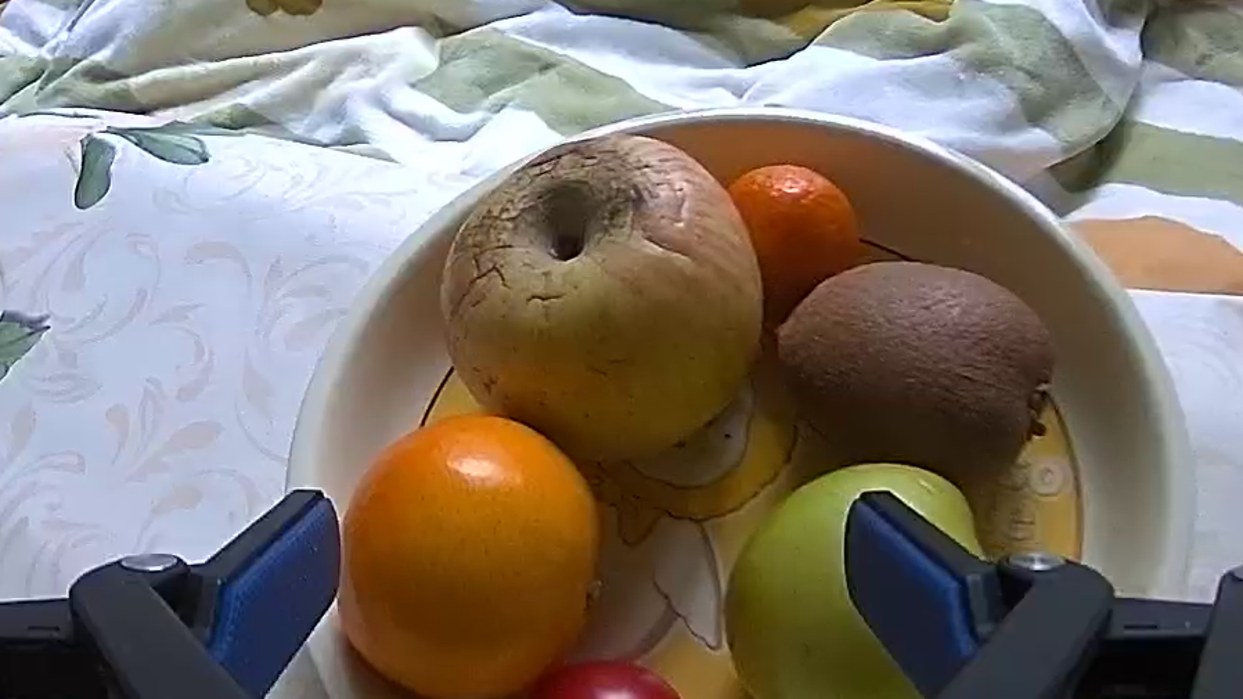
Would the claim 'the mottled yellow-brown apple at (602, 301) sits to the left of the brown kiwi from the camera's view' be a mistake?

no

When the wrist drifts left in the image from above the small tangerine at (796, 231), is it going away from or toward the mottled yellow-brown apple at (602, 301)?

toward

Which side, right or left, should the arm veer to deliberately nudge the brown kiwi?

right

